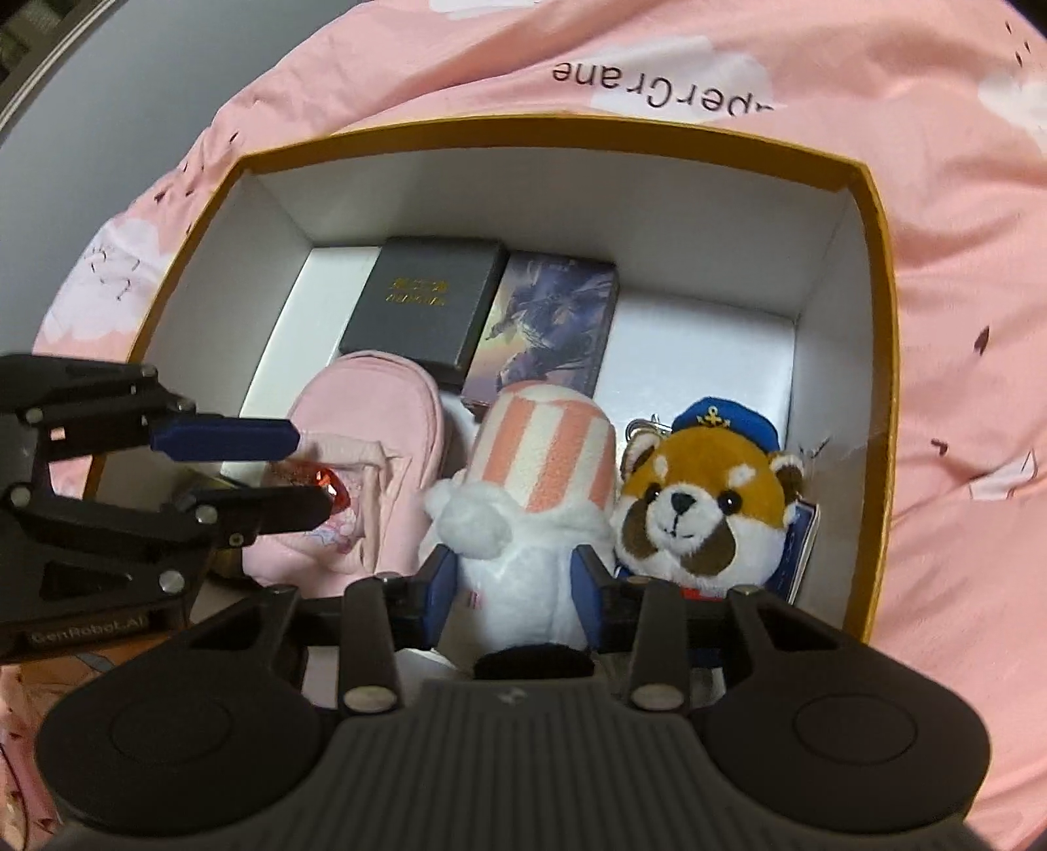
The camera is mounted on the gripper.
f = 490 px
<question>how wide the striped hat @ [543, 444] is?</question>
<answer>49 millimeters</answer>
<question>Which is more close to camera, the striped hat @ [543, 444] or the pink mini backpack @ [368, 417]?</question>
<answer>the striped hat</answer>
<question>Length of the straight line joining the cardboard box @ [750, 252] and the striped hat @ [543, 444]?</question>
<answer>126 millimeters</answer>
